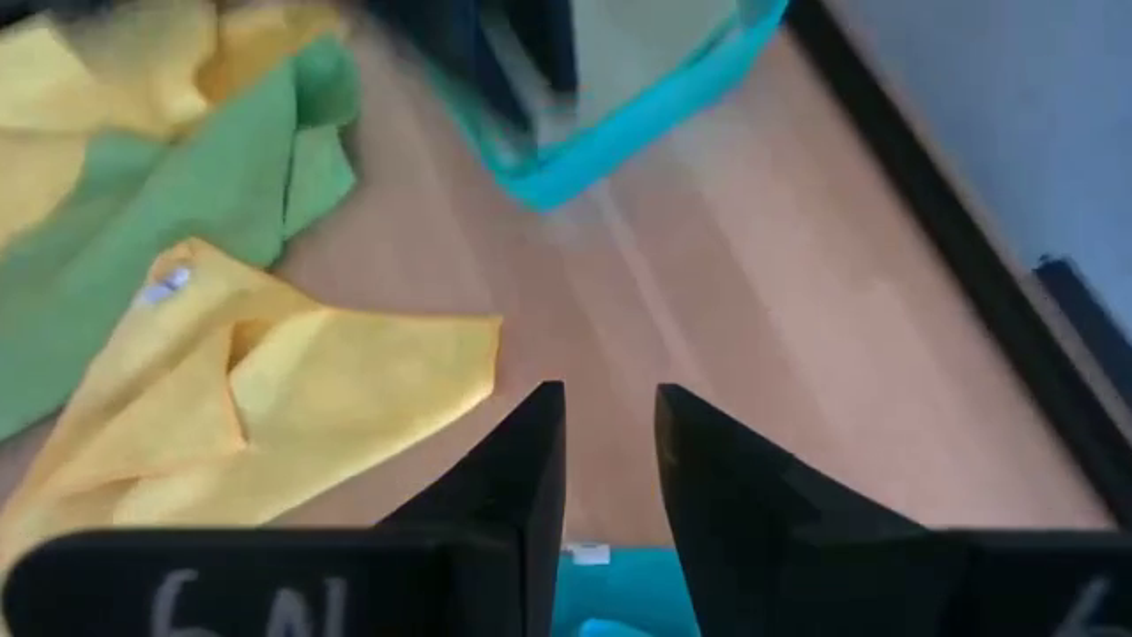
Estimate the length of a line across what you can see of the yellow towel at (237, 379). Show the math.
True size ≈ 27.6 cm
Edges: (68, 407), (497, 337)
Size in the image = √((497 - 68)² + (407 - 337)²) = 435 px
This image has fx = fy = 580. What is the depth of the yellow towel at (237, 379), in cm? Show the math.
Depth = focal length · true size / size in the image = 580 · 27.6 / 435 = 36.8 cm
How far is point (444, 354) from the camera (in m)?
0.346
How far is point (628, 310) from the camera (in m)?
0.343
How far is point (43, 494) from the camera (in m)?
0.340
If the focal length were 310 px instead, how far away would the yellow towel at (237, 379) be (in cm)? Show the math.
Depth = focal length · true size / size in the image = 310 · 27.6 / 435 = 19.7 cm
